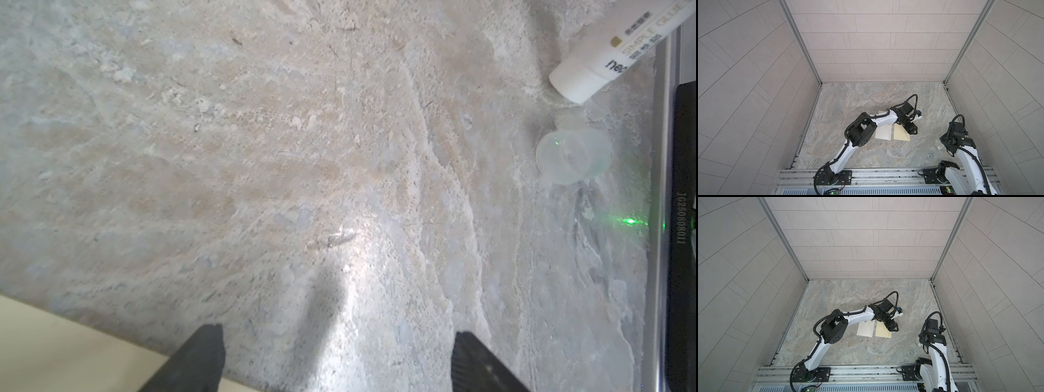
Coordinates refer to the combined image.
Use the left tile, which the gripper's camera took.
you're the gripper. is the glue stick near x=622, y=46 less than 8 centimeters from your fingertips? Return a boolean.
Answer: false
